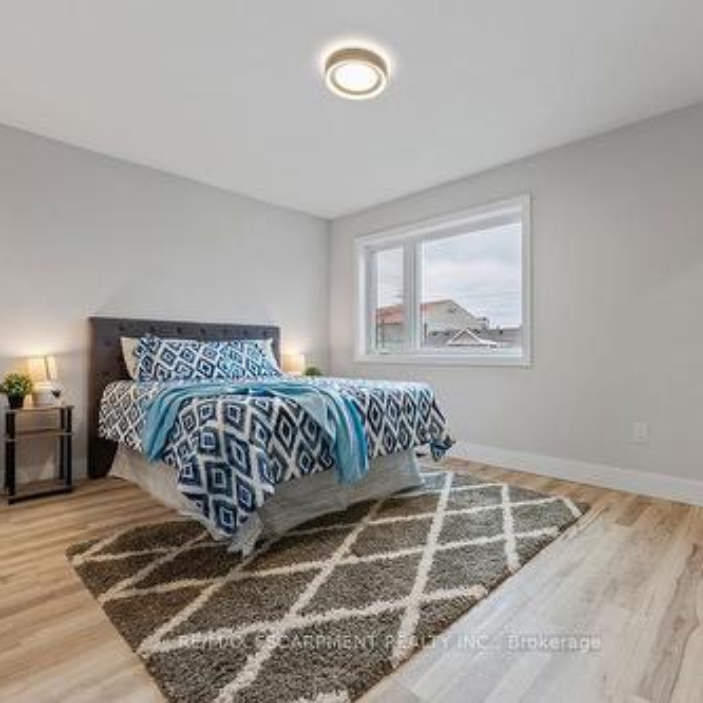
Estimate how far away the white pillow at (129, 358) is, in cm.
323.4
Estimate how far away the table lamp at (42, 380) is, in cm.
287.4
